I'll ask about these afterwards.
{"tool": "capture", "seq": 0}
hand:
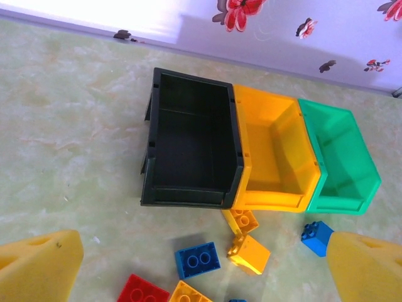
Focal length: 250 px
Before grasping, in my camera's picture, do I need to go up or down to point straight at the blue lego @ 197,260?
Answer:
Down.
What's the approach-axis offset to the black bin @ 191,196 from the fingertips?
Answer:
Approx. 6.9 inches.
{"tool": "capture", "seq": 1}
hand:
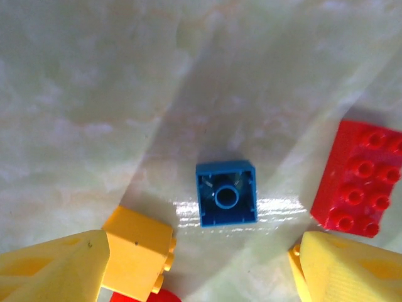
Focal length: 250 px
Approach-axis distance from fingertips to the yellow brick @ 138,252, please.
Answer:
Approx. 0.7 inches.
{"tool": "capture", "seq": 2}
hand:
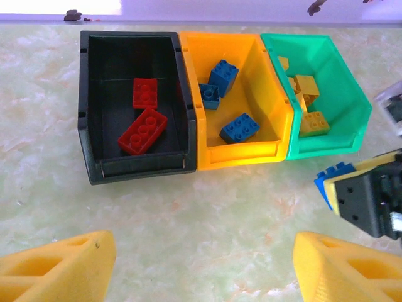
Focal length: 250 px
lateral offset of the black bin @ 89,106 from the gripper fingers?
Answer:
Left 4.8 inches.
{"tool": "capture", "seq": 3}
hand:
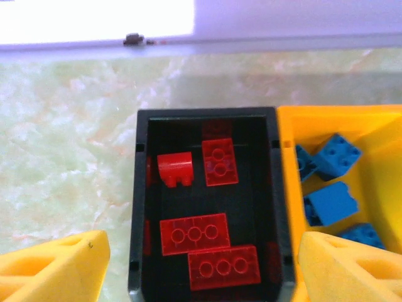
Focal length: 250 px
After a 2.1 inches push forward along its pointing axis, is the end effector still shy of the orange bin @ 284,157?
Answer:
Yes.
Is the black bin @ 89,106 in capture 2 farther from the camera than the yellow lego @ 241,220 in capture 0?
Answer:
No.
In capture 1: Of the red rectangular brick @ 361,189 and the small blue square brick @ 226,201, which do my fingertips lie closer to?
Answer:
The small blue square brick.
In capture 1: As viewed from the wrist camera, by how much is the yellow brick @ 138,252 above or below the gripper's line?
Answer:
Down 1.5 inches.
